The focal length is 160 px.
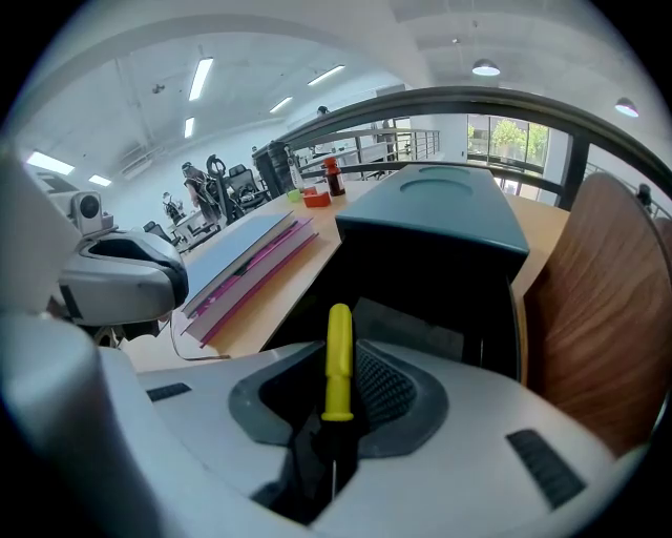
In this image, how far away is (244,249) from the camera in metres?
0.194

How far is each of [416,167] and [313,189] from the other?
31.1 centimetres

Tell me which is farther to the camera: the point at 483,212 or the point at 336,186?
the point at 336,186

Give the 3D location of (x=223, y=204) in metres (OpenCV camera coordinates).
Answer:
(-0.944, -0.470, 1.061)

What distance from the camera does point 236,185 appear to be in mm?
2511

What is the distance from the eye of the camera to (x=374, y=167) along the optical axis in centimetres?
56.7

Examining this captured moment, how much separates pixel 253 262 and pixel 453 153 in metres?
7.403

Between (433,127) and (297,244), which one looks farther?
(433,127)

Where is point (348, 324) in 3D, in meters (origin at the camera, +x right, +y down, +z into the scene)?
(0.006, 0.047, 0.115)

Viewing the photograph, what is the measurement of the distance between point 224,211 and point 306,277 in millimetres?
1383

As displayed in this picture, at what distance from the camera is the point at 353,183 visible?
0.490 metres

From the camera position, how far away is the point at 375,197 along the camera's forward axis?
0.161 meters

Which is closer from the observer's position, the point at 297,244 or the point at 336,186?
the point at 297,244

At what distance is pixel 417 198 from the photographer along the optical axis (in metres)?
0.140

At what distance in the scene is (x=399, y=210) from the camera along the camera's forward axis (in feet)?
0.416

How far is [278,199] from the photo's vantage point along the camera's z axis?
59.1 centimetres

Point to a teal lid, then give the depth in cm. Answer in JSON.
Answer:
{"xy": [442, 215], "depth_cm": 10.8}

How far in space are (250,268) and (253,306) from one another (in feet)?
0.156

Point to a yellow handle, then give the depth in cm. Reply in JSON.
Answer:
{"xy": [337, 361], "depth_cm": 9.5}
